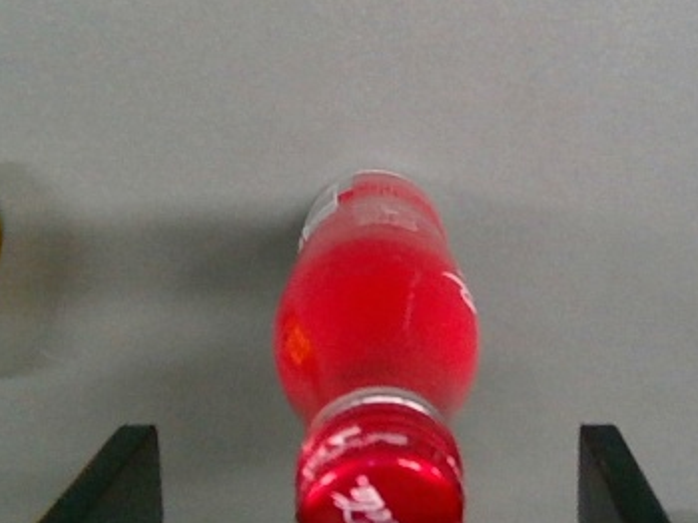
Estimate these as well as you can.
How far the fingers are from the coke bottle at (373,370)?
2.0 cm
